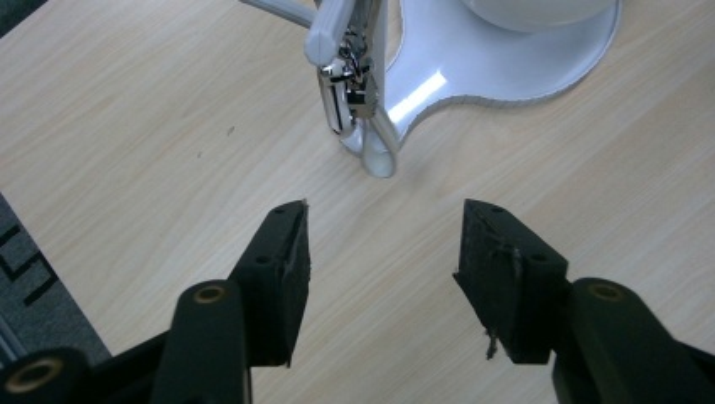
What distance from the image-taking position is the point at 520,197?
11.24 inches

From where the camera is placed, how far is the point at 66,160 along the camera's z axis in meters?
0.310

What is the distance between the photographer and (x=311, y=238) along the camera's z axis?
29.2 centimetres

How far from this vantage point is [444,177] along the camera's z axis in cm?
29.0

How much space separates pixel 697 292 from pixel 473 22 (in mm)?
265

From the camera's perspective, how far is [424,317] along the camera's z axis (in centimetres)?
28.1

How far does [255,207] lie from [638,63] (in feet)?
1.079

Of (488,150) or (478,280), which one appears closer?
(478,280)

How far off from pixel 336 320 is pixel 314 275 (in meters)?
0.039

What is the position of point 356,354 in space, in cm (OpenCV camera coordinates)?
(-0.1, 11.7, 28.1)

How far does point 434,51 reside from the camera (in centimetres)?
28.8

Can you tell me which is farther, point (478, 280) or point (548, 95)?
point (548, 95)

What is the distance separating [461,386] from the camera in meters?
0.274

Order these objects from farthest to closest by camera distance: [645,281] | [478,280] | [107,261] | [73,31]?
[73,31] → [107,261] → [645,281] → [478,280]

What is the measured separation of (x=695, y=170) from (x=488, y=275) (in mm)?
303

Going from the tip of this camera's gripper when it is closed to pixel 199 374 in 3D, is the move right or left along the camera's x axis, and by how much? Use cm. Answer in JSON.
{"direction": "left", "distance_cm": 3.2}

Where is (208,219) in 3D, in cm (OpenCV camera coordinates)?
(-12.2, 1.4, 29.8)

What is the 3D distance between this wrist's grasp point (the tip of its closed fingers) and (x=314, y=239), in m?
0.184

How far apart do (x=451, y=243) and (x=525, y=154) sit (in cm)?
9.2

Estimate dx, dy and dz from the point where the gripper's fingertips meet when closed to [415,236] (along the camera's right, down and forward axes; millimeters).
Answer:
(36, 19, 174)

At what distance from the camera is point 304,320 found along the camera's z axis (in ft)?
0.937

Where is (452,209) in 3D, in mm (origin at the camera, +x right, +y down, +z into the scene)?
(75, 6, 287)

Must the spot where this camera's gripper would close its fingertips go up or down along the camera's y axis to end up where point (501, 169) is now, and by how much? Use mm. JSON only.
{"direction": "up", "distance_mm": 34}

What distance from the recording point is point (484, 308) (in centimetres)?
8.9

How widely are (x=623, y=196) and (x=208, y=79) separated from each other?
34.8cm

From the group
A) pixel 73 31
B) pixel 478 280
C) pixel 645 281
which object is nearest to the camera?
pixel 478 280

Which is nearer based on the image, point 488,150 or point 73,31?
point 488,150
